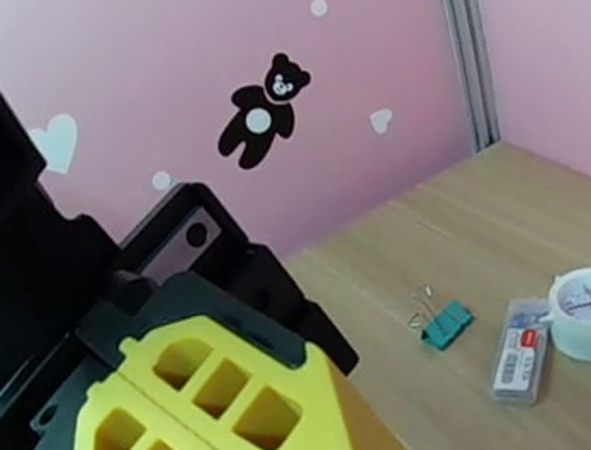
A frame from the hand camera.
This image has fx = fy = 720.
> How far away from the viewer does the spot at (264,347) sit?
125 mm
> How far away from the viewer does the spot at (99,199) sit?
831 mm
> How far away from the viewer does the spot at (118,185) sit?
835 mm
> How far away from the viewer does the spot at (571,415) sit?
549 mm
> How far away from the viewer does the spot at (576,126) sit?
869 mm
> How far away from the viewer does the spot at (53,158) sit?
788 mm
